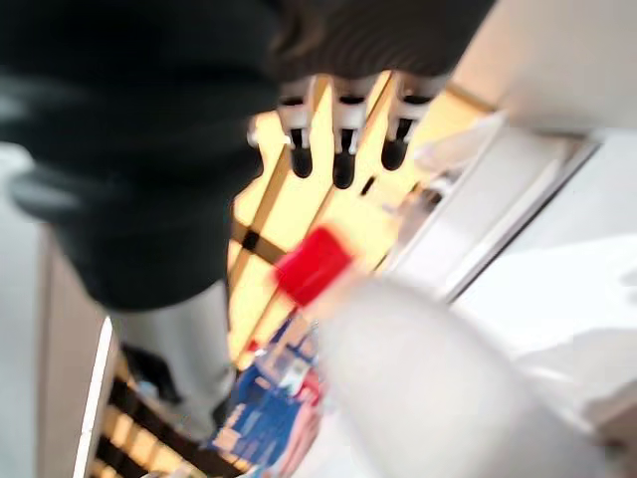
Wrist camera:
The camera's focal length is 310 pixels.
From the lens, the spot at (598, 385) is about 6 in away.
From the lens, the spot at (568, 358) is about 8 in away.
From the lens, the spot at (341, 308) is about 4 in away.
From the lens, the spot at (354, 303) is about 4 in away.
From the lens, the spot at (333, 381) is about 4 in away.
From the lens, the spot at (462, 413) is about 3 in away.
